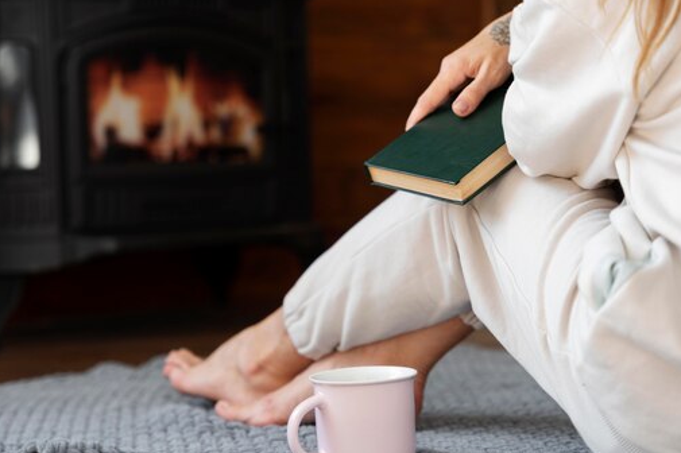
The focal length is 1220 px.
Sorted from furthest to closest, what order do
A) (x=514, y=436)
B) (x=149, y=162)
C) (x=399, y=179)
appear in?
(x=149, y=162) → (x=514, y=436) → (x=399, y=179)

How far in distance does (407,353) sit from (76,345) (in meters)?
1.24

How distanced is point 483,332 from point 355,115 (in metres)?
0.93

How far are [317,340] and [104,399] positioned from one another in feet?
1.69

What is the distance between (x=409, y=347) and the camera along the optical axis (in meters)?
1.43

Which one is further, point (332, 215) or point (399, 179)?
point (332, 215)

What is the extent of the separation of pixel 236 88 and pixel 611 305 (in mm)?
1824

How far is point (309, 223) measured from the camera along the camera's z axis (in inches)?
110

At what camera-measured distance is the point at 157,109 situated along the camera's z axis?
256cm

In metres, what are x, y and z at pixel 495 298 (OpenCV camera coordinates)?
(0.15, 0.07, 1.20)

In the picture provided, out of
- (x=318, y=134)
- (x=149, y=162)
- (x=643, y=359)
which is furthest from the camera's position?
(x=318, y=134)

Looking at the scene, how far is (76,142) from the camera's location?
2.46 metres

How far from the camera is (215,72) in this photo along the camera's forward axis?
2.62 meters

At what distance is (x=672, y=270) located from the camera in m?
0.93

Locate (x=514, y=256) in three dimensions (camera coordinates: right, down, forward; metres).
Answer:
(0.16, 0.03, 1.12)

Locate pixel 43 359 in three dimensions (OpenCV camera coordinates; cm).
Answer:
(-57, 26, 234)

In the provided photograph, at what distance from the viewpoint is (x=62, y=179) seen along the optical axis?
2453 mm

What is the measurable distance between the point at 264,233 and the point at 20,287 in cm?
53

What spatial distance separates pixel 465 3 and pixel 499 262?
8.07 ft

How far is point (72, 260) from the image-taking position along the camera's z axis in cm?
245

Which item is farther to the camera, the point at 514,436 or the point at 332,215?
the point at 332,215

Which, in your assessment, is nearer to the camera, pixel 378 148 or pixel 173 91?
pixel 173 91

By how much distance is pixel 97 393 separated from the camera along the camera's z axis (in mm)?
1888
